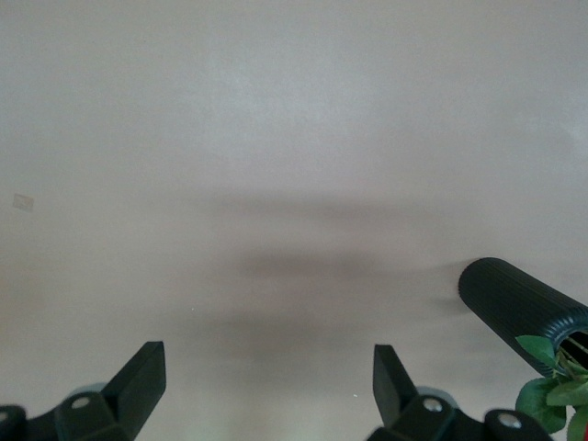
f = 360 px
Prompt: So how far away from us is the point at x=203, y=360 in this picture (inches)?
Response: 23.6 in

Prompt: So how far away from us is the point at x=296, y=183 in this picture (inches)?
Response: 21.3 in

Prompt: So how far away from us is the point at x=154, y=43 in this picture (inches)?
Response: 19.4 in

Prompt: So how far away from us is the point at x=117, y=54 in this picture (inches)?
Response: 19.4 in

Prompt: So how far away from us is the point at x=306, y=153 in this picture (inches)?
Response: 20.9 in

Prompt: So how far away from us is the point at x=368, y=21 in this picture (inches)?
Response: 19.5 in

